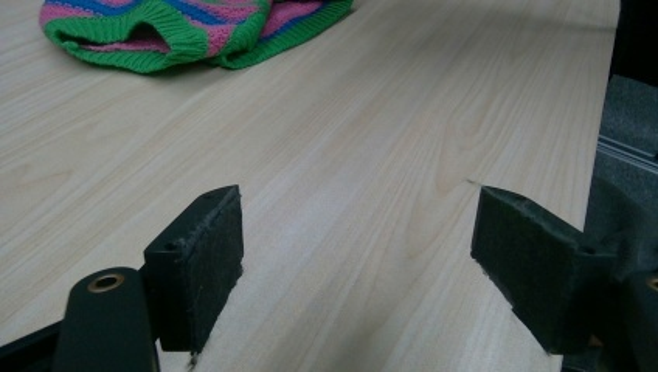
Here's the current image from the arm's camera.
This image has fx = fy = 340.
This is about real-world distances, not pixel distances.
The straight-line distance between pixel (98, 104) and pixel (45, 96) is 3.5 centimetres.
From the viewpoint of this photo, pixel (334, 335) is 13.3 centimetres away.
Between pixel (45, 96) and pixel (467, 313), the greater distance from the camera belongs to pixel (45, 96).
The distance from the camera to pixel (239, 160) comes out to 18.5 centimetres.
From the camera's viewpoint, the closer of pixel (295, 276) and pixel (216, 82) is pixel (295, 276).
